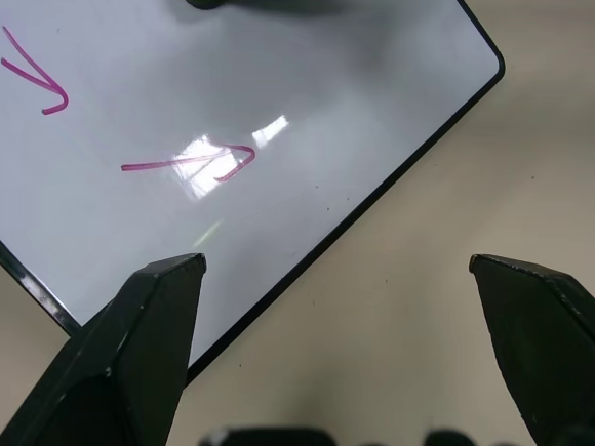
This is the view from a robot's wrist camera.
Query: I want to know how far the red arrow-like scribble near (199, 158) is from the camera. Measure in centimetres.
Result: approx. 17.0 centimetres
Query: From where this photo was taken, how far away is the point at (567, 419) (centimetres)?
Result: approx. 6.6 centimetres
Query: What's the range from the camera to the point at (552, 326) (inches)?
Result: approx. 2.8 inches
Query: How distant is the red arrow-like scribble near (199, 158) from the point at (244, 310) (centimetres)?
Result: approx. 6.6 centimetres
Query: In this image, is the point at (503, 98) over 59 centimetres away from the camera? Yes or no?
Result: no
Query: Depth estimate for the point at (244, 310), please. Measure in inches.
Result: approx. 6.5 inches
